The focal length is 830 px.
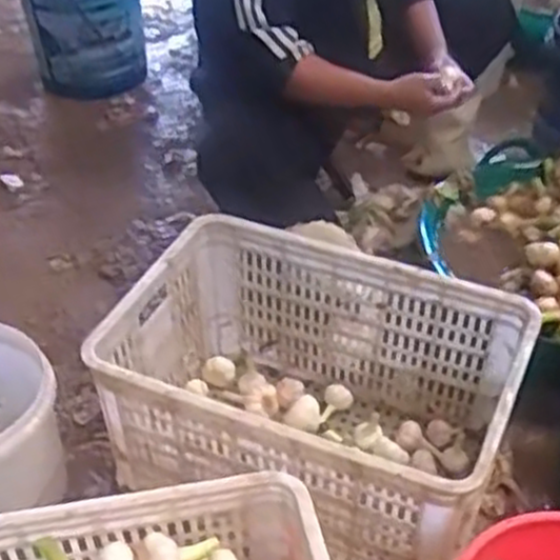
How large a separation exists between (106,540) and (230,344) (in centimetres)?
56.3

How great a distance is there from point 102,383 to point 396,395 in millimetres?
508

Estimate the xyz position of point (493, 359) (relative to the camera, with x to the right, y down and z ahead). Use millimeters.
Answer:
(317, 119, 1222)

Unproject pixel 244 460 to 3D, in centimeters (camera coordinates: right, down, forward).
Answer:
(-4.5, 23.3, 105.4)

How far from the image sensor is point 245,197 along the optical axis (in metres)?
1.792

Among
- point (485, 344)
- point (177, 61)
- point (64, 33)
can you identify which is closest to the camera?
point (485, 344)

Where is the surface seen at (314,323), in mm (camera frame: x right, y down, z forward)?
(55, 73, 1338)

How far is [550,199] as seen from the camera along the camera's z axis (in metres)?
1.603

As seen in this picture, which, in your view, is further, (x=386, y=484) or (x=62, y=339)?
(x=62, y=339)

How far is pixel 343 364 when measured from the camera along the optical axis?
4.450 feet

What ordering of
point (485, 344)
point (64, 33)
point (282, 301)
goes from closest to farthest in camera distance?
point (485, 344) → point (282, 301) → point (64, 33)

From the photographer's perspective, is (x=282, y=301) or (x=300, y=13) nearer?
(x=282, y=301)

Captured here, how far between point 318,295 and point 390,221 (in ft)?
1.208

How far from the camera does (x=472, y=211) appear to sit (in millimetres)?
1569

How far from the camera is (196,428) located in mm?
1053

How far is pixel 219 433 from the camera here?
40.66 inches

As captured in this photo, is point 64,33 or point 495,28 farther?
point 64,33

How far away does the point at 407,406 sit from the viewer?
1348mm

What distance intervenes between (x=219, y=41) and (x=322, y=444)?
2.684ft

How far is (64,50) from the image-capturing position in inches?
84.43

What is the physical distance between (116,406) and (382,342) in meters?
0.432

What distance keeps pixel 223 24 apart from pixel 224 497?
859mm

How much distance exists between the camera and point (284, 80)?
147.7cm
